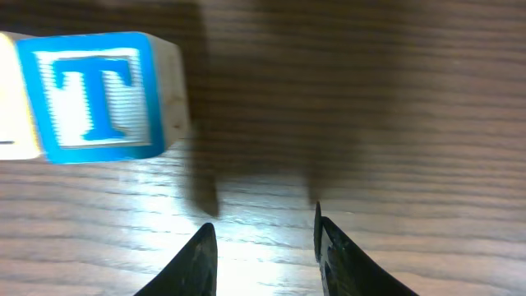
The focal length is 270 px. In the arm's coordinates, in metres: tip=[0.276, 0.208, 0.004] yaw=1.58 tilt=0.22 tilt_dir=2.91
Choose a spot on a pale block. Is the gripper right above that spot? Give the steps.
Pale block: at (12, 94)
Going straight down, the gripper lands at: (258, 224)
Offset right in the image ≈ -0.059 m
Offset up in the image ≈ 0.053 m
Image right, in the arm's axes = (cos(yaw), sin(yaw)) = (cos(1.58), sin(1.58)) = (-0.009, 1.000)
Image up, in the arm's axes = (-sin(yaw), cos(yaw)) = (-1.000, -0.009)
Move = offset right × image right + offset up × image up = -0.059 × (-0.009, 1.000) + 0.053 × (-1.000, -0.009) = (-0.052, -0.059) m
New position = tip + move = (0.276, 0.208) + (-0.052, -0.059) = (0.224, 0.149) m
Length of the move = √((-0.052)² + (-0.059)²) = 0.079 m
Lined up (within 0.02 m)? 0.079 ≥ 0.02, so no
